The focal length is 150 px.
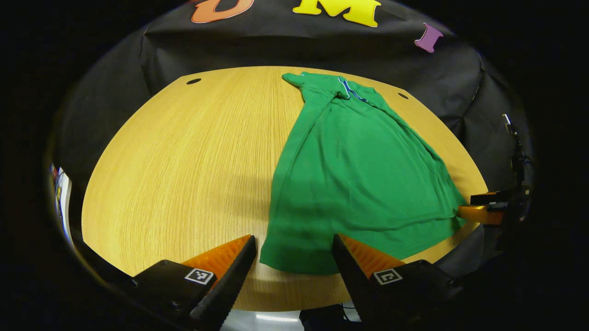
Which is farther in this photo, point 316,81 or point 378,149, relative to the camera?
point 316,81

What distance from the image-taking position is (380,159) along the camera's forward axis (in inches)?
7.41

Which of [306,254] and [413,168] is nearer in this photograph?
[306,254]

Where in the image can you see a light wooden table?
(184, 152)

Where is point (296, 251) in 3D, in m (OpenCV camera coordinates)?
(0.002, 0.088, 0.113)

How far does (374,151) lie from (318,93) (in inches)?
7.00

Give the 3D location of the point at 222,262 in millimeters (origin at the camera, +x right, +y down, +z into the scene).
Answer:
(-48, 73, 71)

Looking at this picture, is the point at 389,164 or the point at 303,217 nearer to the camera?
the point at 303,217

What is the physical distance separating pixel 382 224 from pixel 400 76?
31.65 inches

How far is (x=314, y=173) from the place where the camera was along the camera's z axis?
0.533 feet

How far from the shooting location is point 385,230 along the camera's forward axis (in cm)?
12.7

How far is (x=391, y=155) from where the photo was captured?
196 mm

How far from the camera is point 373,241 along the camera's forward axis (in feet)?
0.394

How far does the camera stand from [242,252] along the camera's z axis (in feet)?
0.288

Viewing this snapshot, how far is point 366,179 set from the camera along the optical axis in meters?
0.163

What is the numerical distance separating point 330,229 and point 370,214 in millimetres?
50

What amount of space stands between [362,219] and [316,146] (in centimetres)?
11.4

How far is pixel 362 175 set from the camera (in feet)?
0.538
